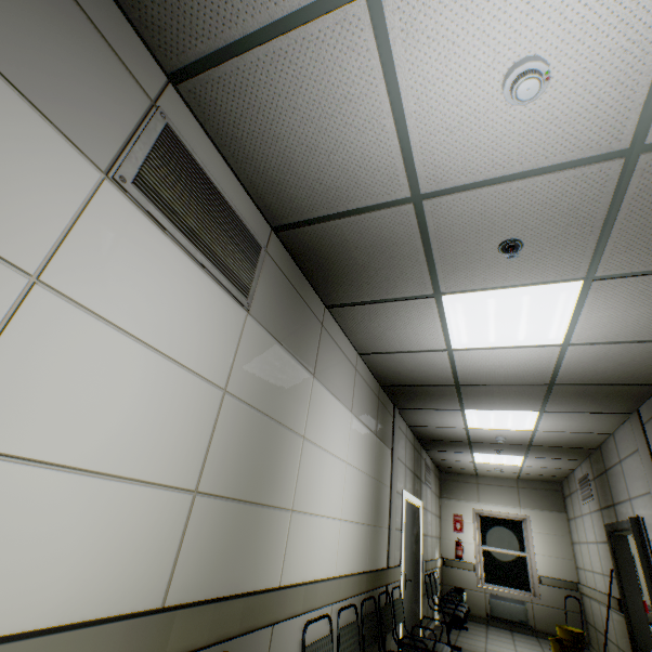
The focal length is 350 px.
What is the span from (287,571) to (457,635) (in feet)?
23.0

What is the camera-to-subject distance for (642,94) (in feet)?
4.78

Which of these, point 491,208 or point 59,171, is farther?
point 491,208

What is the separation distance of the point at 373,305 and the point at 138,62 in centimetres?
224

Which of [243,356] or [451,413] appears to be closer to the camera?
[243,356]

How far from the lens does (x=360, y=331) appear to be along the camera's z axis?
354 centimetres

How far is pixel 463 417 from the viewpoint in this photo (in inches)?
218

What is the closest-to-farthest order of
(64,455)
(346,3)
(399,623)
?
(64,455)
(346,3)
(399,623)

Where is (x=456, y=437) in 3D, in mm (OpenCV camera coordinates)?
(2446, 2088, 6557)

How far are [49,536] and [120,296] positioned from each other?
0.82 meters

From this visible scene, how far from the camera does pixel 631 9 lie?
4.07 feet

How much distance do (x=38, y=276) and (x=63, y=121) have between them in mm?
565

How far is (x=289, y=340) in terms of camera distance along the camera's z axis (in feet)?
8.40

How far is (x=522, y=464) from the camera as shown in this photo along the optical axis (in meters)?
7.84

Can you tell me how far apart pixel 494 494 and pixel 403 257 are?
9.54 meters

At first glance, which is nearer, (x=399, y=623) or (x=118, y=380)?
(x=118, y=380)

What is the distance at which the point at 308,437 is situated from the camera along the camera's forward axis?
2715 mm

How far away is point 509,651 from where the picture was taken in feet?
20.9

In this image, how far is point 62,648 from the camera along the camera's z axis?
1028 mm

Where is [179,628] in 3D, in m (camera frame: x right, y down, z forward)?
(-0.61, 1.25, 1.42)

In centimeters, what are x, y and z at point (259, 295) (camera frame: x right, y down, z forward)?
(-43, -20, 224)

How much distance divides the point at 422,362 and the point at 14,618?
142 inches

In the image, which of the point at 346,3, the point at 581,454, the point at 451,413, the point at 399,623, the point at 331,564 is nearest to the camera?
the point at 346,3
